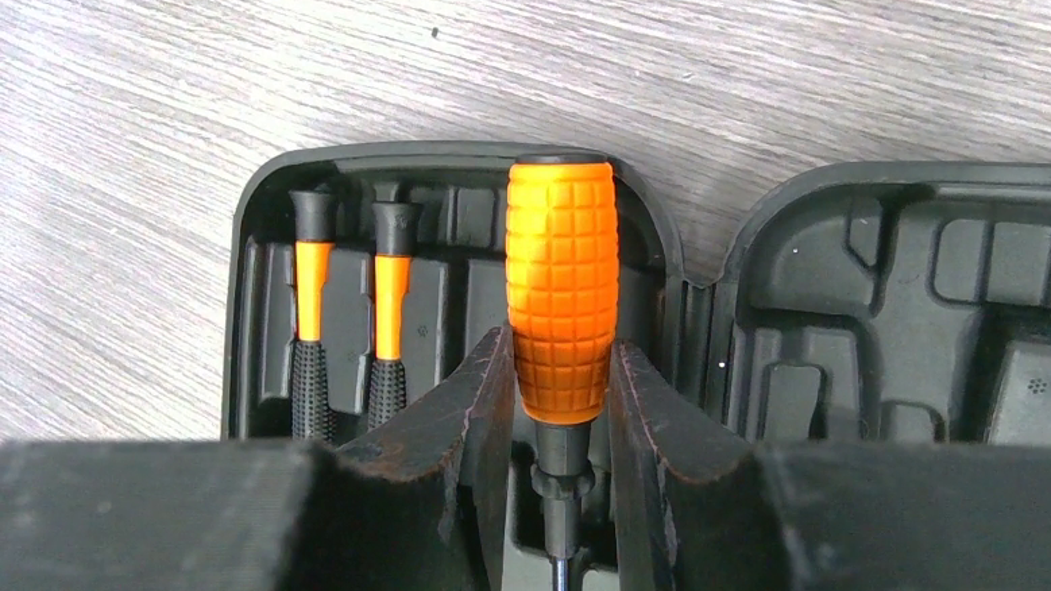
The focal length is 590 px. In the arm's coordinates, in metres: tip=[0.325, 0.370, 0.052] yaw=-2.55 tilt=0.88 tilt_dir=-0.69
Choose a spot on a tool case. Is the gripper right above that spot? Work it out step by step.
Tool case: pixel (919, 309)
Where the gripper would land: (563, 350)
Error right in the picture ≈ 0.085 m
Error up in the picture ≈ 0.010 m
Picture right, in the arm's axes = (cos(yaw), sin(yaw)) = (cos(-2.55), sin(-2.55)) = (-0.830, -0.558)
Picture up, in the arm's axes = (-sin(yaw), cos(yaw)) = (0.558, -0.830)
Move = error right × picture right + error up × picture up = 0.085 × (-0.830, -0.558) + 0.010 × (0.558, -0.830) = (-0.065, -0.056) m
New position = tip + move = (0.325, 0.370) + (-0.065, -0.056) = (0.260, 0.314) m
Distance to move = √((-0.065)² + (-0.056)²) = 0.086 m
Lined up (within 0.02 m)? 0.086 ≥ 0.02, so no
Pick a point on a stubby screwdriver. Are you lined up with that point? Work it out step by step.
Stubby screwdriver: pixel (394, 215)
Where the gripper would land: (563, 350)
Error right in the picture ≈ -0.056 m
Error up in the picture ≈ 0.035 m
Picture right, in the arm's axes = (cos(yaw), sin(yaw)) = (cos(-2.55), sin(-2.55)) = (-0.830, -0.558)
Picture up, in the arm's axes = (-sin(yaw), cos(yaw)) = (0.558, -0.830)
Move = error right × picture right + error up × picture up = -0.056 × (-0.830, -0.558) + 0.035 × (0.558, -0.830) = (0.066, 0.002) m
New position = tip + move = (0.325, 0.370) + (0.066, 0.002) = (0.391, 0.372) m
Distance to move = √(0.066² + 0.002²) = 0.066 m
Lined up (within 0.02 m)? 0.066 ≥ 0.02, so no
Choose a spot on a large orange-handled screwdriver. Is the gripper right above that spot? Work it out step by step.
Large orange-handled screwdriver: pixel (561, 244)
Where the gripper would land: (563, 350)
Error right in the picture ≈ 0.006 m
Error up in the picture ≈ 0.026 m
Picture right, in the arm's axes = (cos(yaw), sin(yaw)) = (cos(-2.55), sin(-2.55)) = (-0.830, -0.558)
Picture up, in the arm's axes = (-sin(yaw), cos(yaw)) = (0.558, -0.830)
Move = error right × picture right + error up × picture up = 0.006 × (-0.830, -0.558) + 0.026 × (0.558, -0.830) = (0.010, -0.025) m
New position = tip + move = (0.325, 0.370) + (0.010, -0.025) = (0.335, 0.345) m
Distance to move = √(0.010² + (-0.025)²) = 0.027 m
Lined up (within 0.02 m)? 0.027 ≥ 0.02, so no
